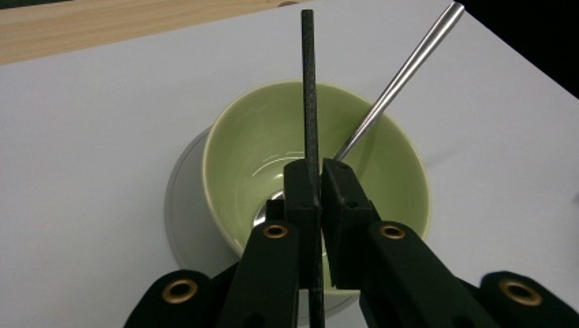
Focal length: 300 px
The spot at (500,111) and the spot at (310,137): distance? I need it in meters. Answer: 0.324 m.
Compare the depth of the spot at (407,36) and the spot at (310,137); which is closer to the camera? Answer: The spot at (310,137).
Tell me if the spot at (290,160) is farther away than the spot at (226,141). (yes/no) Answer: Yes.
What distance separates the spot at (500,111) from the camera? I need it in meters. Answer: 0.329 m.
What's the depth to the spot at (34,196)? I need it in meters. Answer: 0.182 m.
